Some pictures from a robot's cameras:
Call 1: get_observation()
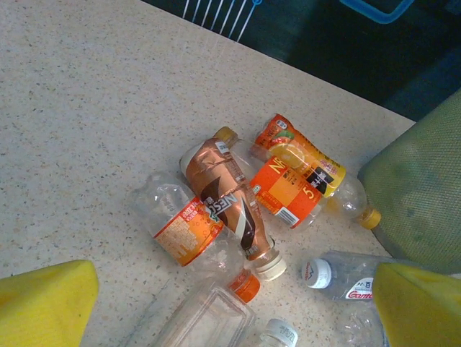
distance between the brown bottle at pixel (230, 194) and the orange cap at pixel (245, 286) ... 9.1cm
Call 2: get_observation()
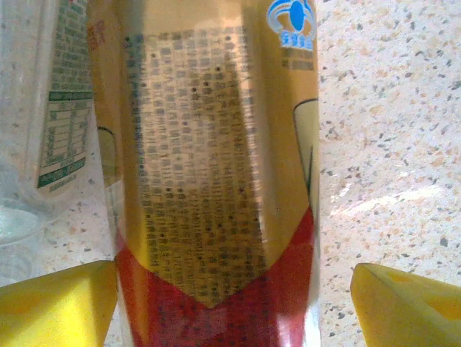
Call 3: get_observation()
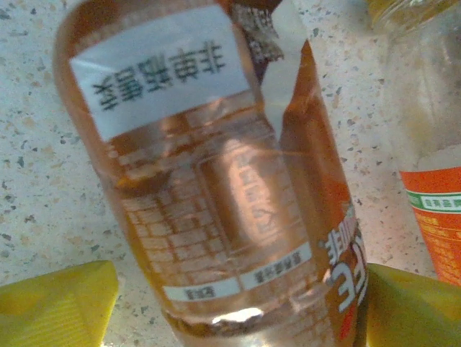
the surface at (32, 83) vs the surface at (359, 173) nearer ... The surface at (32, 83)
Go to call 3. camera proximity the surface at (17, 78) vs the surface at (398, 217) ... The surface at (17, 78)
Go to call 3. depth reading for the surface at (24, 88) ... 9.5cm
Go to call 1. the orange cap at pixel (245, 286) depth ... 27.4cm
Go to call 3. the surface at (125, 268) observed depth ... 10.2cm
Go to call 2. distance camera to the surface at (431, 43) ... 11.2cm
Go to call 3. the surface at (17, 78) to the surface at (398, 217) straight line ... 15.8cm
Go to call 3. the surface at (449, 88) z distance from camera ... 11.4cm
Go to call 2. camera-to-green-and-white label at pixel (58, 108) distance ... 12.5cm
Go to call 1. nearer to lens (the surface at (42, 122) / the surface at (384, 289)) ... The surface at (384, 289)
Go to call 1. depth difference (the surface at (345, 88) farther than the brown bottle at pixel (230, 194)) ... 32.6cm
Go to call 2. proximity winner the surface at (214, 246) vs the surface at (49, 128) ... The surface at (214, 246)
